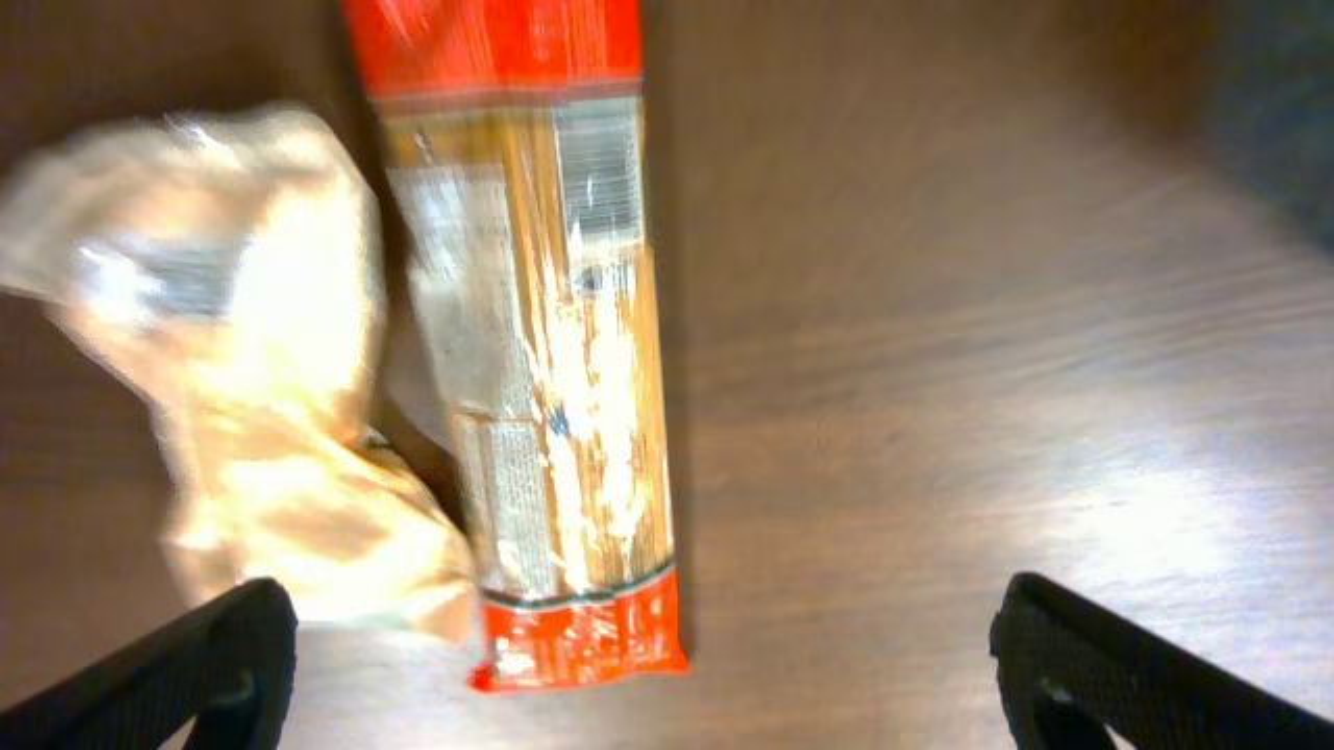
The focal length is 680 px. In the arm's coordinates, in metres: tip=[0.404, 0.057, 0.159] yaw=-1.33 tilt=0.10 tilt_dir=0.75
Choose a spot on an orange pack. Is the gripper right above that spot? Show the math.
Orange pack: at (503, 76)
Going straight down, the gripper lands at: (691, 306)
Gap right in the picture ≈ -0.054 m
Gap up in the picture ≈ 0.076 m
Picture right, in the arm's axes = (cos(yaw), sin(yaw)) = (cos(-1.33), sin(-1.33)) = (0.238, -0.971)
Picture up, in the arm's axes = (-sin(yaw), cos(yaw)) = (0.971, 0.238)
Move = gap right × picture right + gap up × picture up = -0.054 × (0.238, -0.971) + 0.076 × (0.971, 0.238) = (0.061, 0.071) m
Goal = tip + move = (0.404, 0.057) + (0.061, 0.071) = (0.465, 0.128) m
Distance to move = √(0.061² + 0.071²) = 0.094 m
Lined up (within 0.02 m)? 0.094 ≥ 0.02, so no
